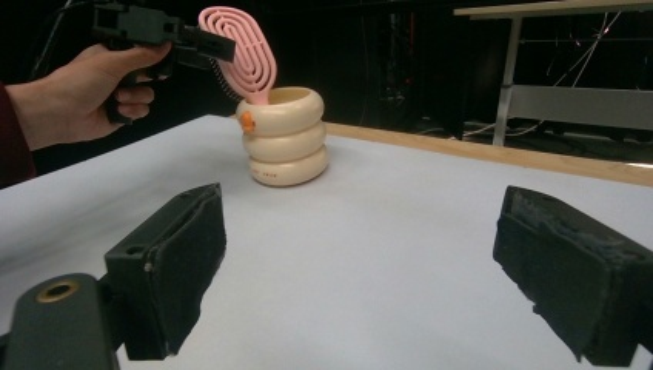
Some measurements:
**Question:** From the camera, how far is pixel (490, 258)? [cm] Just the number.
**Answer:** 26.5

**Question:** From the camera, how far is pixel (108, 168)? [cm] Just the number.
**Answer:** 50.8

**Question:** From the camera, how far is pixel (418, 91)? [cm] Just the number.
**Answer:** 211.1

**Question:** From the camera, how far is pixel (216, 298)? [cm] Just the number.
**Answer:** 25.7

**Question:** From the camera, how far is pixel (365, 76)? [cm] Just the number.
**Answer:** 164.6

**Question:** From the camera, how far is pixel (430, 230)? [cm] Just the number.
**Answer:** 30.3

